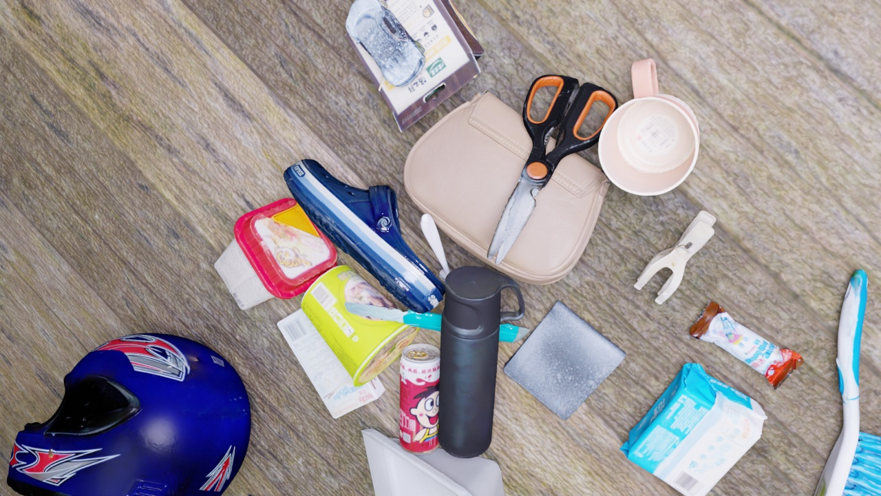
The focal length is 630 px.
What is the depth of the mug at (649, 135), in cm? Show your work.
Endpoints: (648, 59), (648, 195)
Real size ≈ 12.6 cm
Size in pixels = 195 − 59 = 136 px
Distance from the camera = focal length × real size / size in pixels = 630 × 12.6 / 136 = 58.4 cm
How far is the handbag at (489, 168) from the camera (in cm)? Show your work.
Endpoints: (419, 139), (583, 253)
Real size ≈ 20.9 cm
Size in pixels = √((583 − 419)² + (253 − 139)²) = 200 px
Distance from the camera = focal length × real size / size in pixels = 630 × 20.9 / 200 = 65.8 cm
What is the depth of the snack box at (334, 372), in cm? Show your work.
Endpoints: (300, 309), (360, 407)
Real size ≈ 15.7 cm
Size in pixels = √((360 − 300)² + (407 − 309)²) = 115 px
Distance from the camera = focal length × real size / size in pixels = 630 × 15.7 / 115 = 86.0 cm
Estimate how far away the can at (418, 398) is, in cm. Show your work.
Endpoints: (420, 343), (418, 453)
Real size ≈ 14.0 cm
Size in pixels = √((420 − 418)² + (453 − 343)²) = 110 px
Distance from the camera = focal length × real size / size in pixels = 630 × 14.0 / 110 = 80.2 cm
